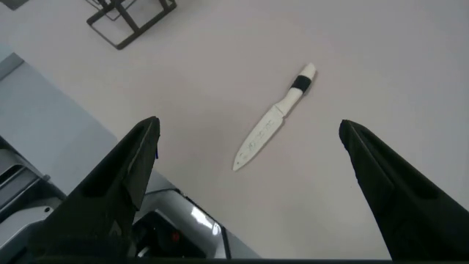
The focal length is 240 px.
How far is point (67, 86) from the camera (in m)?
0.434
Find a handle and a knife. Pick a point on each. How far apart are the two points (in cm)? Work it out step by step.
Handle: at (303, 80), depth ≈ 34.2 cm
Knife: at (269, 124), depth ≈ 33.4 cm
Difference across the image ≈ 8.1 cm
Depth difference = 34.2 - 33.4 = 0.8 cm
Distance = sqrt(difference across the image^2 + depth difference^2) = sqrt(8.1^2 + 0.8^2) = 8.1 cm
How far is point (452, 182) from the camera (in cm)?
27.5
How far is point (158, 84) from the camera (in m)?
0.398
